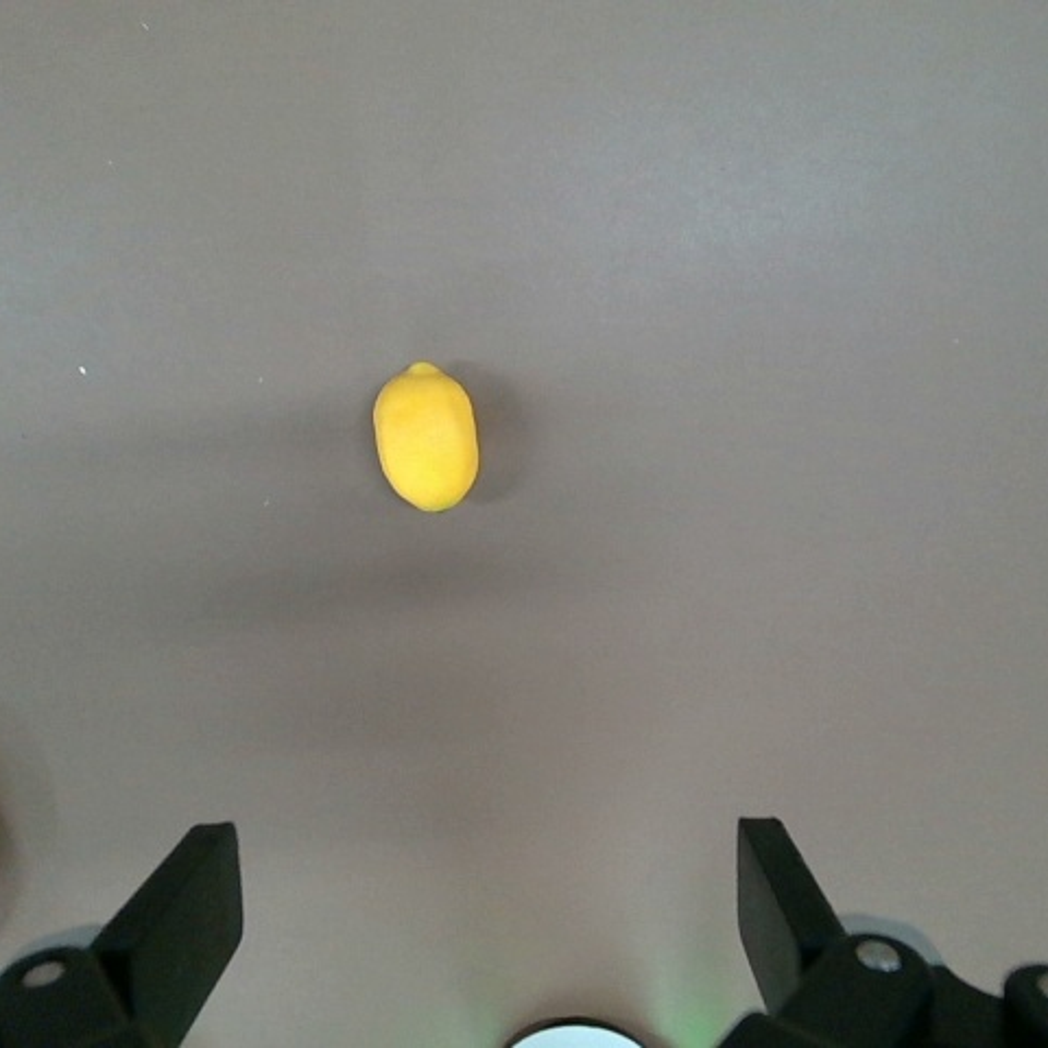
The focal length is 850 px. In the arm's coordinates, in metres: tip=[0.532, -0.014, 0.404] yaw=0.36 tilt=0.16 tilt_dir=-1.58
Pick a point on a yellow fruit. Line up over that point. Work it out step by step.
Yellow fruit: pixel (424, 424)
Going straight down, the gripper lands at: (556, 457)
Error right in the picture ≈ -0.075 m
Error up in the picture ≈ 0.030 m
Picture right, in the arm's axes = (cos(yaw), sin(yaw)) = (cos(0.36), sin(0.36)) = (0.936, 0.352)
Picture up, in the arm's axes = (-sin(yaw), cos(yaw)) = (-0.352, 0.936)
Move = error right * picture right + error up * picture up = -0.075 * (0.936, 0.352) + 0.030 * (-0.352, 0.936) = (-0.081, 0.002) m
New position = tip + move = (0.532, -0.014) + (-0.081, 0.002) = (0.451, -0.012) m
Length of the move = sqrt((-0.081)^2 + 0.002^2) = 0.081 m
Lined up to begin with (within 0.02 m)? 0.081 >= 0.02, so no
